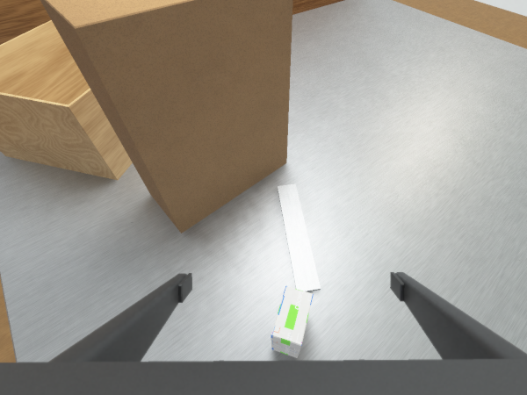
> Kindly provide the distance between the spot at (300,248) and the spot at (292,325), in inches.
4.6
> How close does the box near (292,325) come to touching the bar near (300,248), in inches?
0.7
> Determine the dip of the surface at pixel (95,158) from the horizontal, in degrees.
90
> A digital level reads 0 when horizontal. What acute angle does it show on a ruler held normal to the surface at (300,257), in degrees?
90
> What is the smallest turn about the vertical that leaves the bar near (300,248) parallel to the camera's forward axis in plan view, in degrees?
4
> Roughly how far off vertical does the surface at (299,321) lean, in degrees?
90
